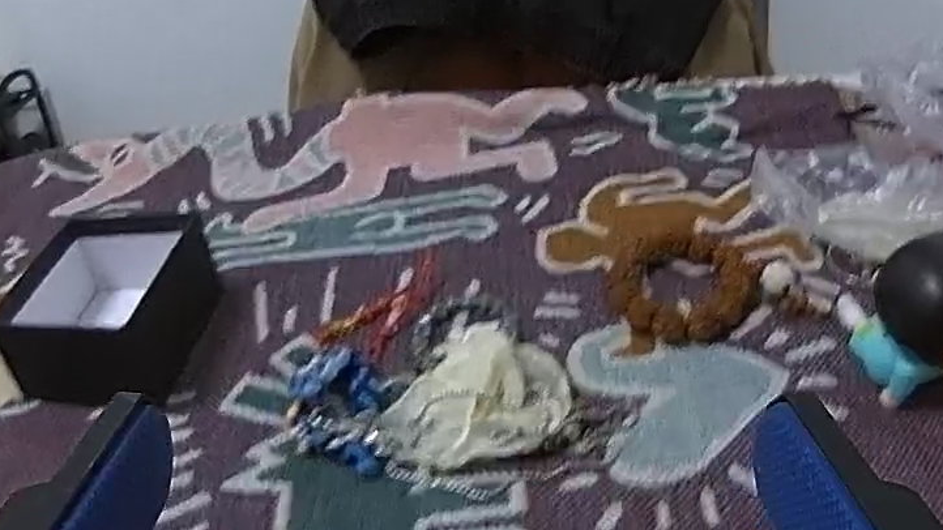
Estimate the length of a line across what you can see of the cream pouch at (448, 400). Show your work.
Real size ≈ 9.6 cm
Edges: (380, 417), (566, 373)
Apparent size = √((566 − 380)² + (417 − 373)²) = 191 px
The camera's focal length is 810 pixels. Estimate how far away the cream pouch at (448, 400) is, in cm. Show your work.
Distance from the camera = focal length × real size ÷ apparent size = 810 × 9.6 ÷ 191 = 40.7 cm
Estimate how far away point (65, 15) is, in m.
1.87
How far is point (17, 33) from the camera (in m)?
1.89
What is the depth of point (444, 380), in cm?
39.9
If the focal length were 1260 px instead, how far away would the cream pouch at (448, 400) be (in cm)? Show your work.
Distance from the camera = focal length × real size ÷ apparent size = 1260 × 9.6 ÷ 191 = 63.3 cm
